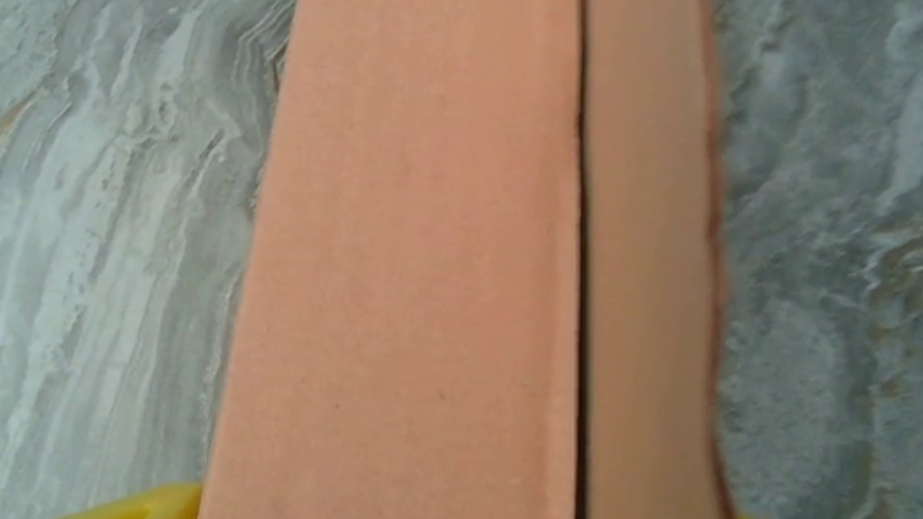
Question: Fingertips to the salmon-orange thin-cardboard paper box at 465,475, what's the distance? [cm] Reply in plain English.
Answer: Measured at the fingertips, my distance to the salmon-orange thin-cardboard paper box at 465,475 is 2.8 centimeters.

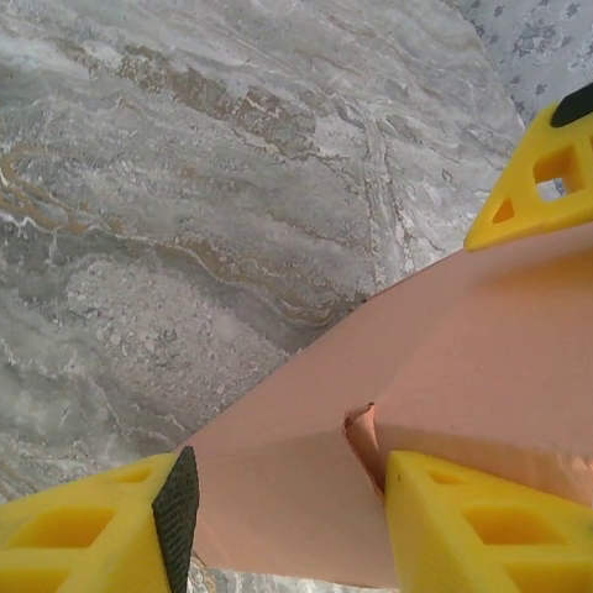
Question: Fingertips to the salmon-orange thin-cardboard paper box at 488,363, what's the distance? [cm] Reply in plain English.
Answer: Measured at the fingertips, my distance to the salmon-orange thin-cardboard paper box at 488,363 is 4.5 centimeters.

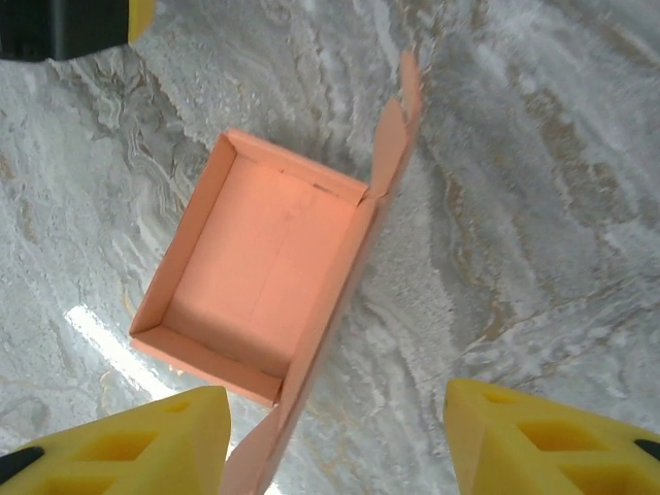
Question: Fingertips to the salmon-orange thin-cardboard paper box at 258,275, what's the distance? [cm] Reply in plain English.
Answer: Measured at the fingertips, my distance to the salmon-orange thin-cardboard paper box at 258,275 is 21.1 centimeters.

